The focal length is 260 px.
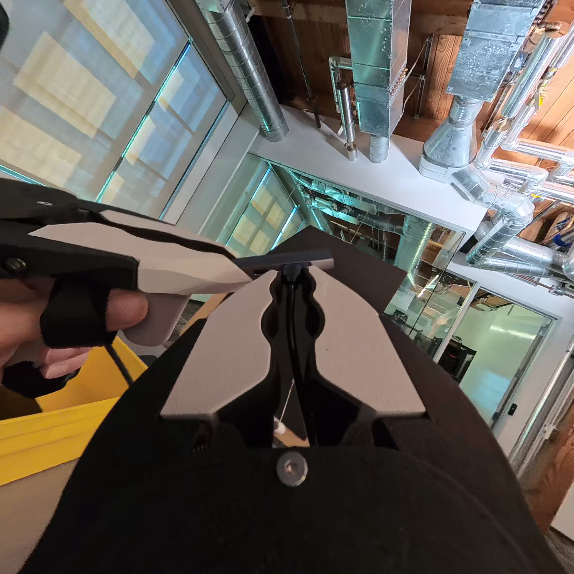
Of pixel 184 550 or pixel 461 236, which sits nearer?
pixel 184 550

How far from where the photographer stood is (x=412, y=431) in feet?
0.195

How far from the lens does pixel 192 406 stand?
66mm

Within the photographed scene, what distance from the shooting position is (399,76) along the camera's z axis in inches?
79.13

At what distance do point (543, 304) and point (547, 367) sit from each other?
776 mm

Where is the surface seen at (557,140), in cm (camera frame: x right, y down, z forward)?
(252.0, -136.2, 231.8)

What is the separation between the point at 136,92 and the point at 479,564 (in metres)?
3.534

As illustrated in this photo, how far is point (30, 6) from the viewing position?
1875 millimetres

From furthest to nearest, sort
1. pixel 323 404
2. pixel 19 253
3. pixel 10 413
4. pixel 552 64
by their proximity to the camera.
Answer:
1. pixel 552 64
2. pixel 10 413
3. pixel 19 253
4. pixel 323 404

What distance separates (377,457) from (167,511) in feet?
0.129

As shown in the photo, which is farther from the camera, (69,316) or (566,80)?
(566,80)

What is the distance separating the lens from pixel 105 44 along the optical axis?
2.261m

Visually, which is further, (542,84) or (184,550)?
(542,84)

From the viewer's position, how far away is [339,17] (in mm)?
2087

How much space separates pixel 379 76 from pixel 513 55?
2.646 feet

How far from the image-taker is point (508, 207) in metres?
2.240

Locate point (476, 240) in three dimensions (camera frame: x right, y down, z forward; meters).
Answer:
(2.346, -0.581, 3.122)

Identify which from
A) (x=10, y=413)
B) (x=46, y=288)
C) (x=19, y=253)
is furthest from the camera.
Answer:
(x=10, y=413)

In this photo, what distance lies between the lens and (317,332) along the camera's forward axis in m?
0.092

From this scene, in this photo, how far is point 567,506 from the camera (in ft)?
10.581

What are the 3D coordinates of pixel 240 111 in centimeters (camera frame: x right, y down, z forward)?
(-61.8, -238.1, 354.8)

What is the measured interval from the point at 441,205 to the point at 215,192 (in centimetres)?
269.7

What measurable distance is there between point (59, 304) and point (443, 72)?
11.009 ft
